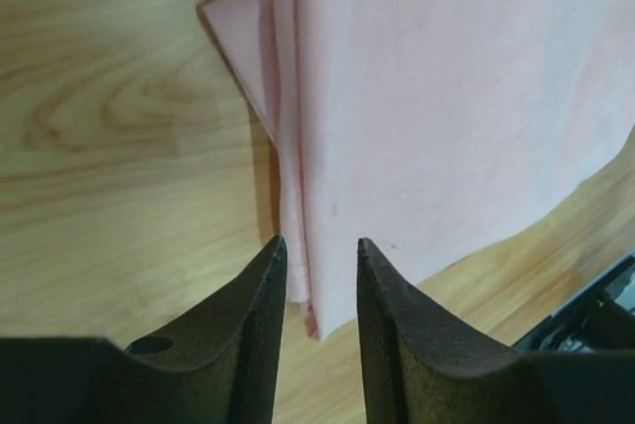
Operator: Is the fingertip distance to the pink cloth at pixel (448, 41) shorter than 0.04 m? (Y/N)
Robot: N
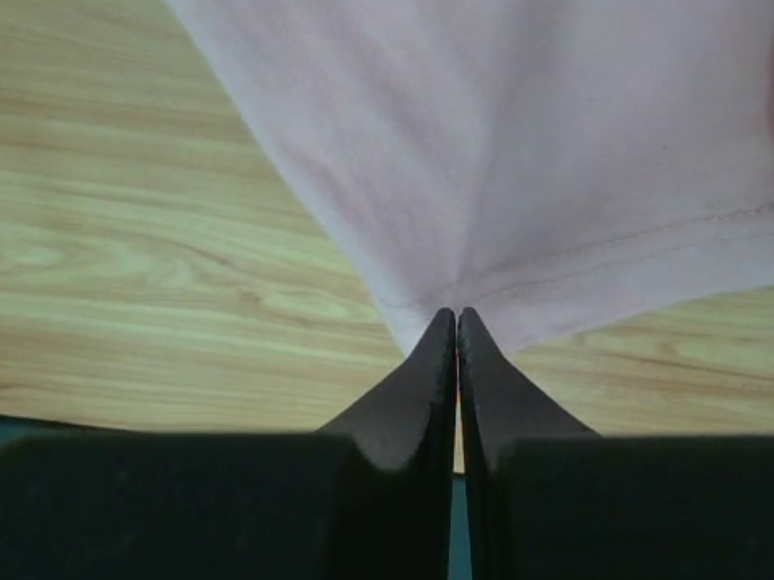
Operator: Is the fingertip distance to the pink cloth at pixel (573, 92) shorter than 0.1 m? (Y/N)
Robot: Y
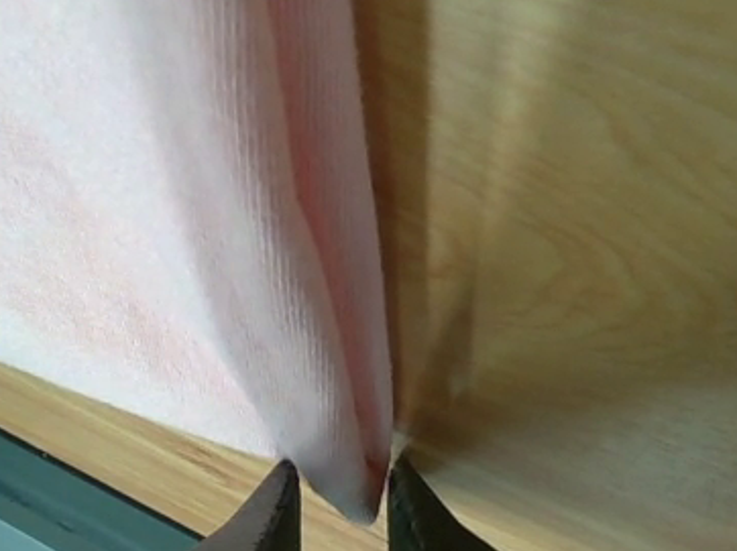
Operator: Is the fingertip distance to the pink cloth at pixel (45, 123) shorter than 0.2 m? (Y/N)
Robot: Y
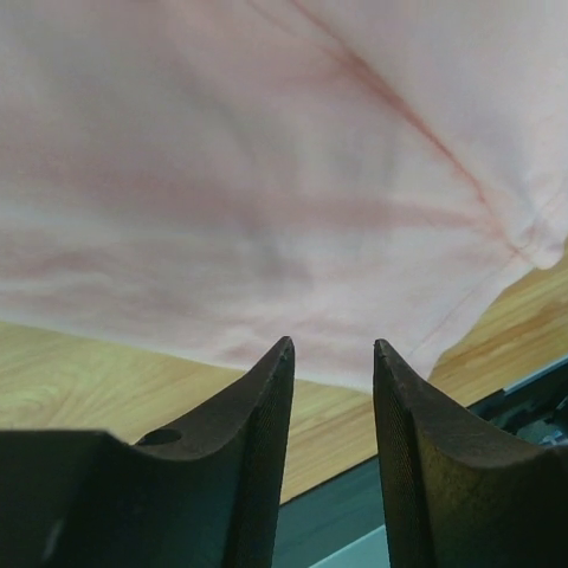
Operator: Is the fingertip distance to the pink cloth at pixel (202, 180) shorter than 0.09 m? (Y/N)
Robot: Y
